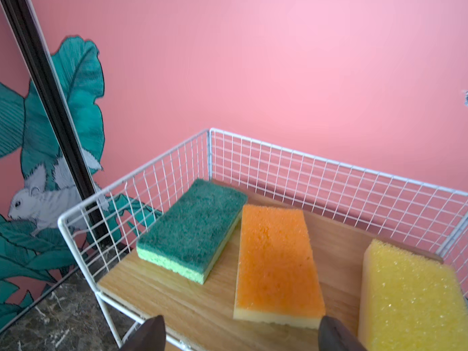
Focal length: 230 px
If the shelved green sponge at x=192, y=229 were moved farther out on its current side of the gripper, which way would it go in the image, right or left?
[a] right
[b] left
b
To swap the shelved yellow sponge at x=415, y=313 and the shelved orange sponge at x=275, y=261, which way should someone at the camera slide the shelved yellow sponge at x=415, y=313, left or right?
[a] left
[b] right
a
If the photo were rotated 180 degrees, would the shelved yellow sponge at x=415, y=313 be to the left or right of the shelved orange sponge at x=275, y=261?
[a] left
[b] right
a
